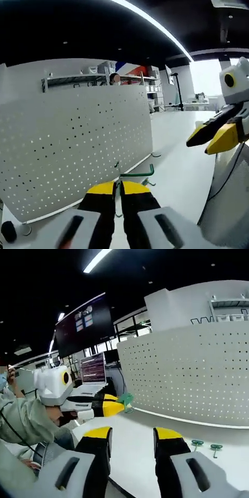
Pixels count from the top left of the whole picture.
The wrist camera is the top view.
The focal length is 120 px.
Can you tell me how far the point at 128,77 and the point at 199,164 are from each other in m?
3.465

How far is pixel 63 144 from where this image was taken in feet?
0.942

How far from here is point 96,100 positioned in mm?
360

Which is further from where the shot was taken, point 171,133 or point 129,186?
point 171,133

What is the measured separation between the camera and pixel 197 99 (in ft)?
10.970

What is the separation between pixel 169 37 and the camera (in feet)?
7.179

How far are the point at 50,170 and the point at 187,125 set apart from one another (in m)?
1.094

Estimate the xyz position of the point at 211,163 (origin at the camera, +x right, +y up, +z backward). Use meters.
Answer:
(0.398, -0.170, -0.384)

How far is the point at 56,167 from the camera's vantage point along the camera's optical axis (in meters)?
0.268

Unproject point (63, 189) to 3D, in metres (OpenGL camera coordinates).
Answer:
(-0.185, -0.202, -0.278)

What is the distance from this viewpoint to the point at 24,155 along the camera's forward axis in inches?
7.98

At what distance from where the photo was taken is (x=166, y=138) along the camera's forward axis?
80.5cm

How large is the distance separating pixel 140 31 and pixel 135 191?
10.961 feet

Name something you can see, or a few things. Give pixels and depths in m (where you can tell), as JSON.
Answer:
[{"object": "thin green wire hook", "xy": [141, 174]}, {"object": "white perforated mounting plate", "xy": [65, 147], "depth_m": 0.291}]

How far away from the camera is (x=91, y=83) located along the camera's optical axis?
3017 millimetres

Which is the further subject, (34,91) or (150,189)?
(34,91)

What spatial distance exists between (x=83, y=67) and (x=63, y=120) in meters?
3.133

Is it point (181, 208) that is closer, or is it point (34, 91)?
point (181, 208)
